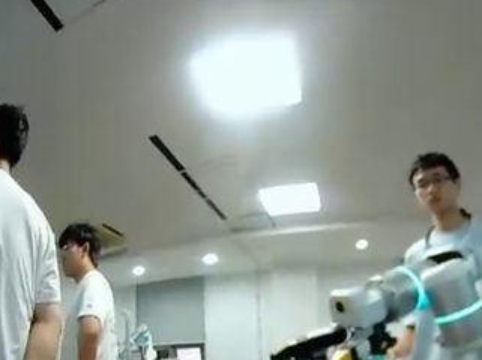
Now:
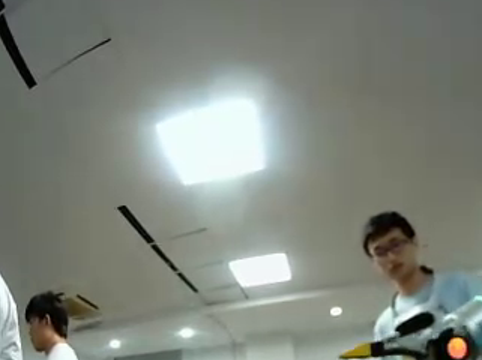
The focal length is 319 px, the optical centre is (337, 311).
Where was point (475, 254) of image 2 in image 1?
out of view
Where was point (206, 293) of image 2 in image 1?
[234, 220]
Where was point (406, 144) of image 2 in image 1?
[444, 89]
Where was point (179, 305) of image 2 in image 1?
[205, 231]
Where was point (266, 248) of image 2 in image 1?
[297, 178]
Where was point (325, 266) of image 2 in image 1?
[354, 199]
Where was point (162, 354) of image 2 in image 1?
[185, 280]
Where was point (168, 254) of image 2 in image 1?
[198, 181]
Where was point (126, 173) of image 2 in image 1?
[158, 105]
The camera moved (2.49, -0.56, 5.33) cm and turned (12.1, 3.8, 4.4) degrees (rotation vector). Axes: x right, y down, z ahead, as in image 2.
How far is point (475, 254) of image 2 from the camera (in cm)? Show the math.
Same point in image 1: out of view, so can't triangulate
Depth ~ 386.9 cm
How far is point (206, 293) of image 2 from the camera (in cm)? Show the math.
Same point in image 1: (234, 220)
Lens distortion: too large to triangulate
Depth ~ 358.9 cm
